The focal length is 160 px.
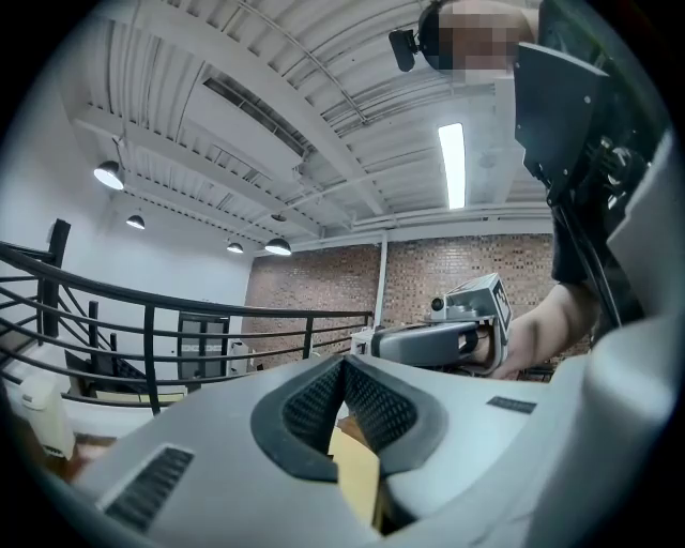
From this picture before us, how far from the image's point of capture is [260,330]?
6.517 metres

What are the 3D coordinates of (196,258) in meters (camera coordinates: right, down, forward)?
(-6.642, -0.713, 5.736)

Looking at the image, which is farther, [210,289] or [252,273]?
[252,273]

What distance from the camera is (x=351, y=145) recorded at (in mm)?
2289

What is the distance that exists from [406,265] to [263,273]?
6443 mm

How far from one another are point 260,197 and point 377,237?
3264 millimetres

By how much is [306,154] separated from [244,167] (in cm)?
155.9

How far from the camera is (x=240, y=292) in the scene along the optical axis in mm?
7508

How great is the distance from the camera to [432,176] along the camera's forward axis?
2661mm

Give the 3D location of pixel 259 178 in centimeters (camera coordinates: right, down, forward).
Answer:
(-198.8, -224.6, 319.5)

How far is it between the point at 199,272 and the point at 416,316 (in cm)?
863.9

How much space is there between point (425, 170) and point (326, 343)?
3618mm

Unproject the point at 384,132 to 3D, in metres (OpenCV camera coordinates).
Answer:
(0.607, -2.173, 1.963)

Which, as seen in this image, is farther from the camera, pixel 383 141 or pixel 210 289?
pixel 210 289

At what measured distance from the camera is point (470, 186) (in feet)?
8.719

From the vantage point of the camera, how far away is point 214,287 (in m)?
6.472

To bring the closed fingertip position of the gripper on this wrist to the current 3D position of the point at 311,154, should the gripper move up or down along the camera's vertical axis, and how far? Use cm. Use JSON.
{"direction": "up", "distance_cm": 223.3}

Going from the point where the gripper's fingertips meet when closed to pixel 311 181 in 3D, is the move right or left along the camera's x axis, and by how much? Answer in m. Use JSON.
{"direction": "left", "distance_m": 0.691}

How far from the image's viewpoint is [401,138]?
6.649ft

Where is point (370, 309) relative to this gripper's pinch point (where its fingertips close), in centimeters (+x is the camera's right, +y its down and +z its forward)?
(68.1, 89.2, 410.2)

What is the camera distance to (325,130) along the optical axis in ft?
6.106

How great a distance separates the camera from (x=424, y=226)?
3.768 meters

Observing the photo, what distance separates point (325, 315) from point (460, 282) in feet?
9.730

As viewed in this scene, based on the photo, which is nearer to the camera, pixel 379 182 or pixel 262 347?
pixel 379 182

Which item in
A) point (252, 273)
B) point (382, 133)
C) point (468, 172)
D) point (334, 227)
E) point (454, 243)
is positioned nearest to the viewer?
point (382, 133)

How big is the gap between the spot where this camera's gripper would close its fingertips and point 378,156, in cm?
323.5

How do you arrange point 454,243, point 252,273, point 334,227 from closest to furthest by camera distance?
point 454,243 < point 334,227 < point 252,273
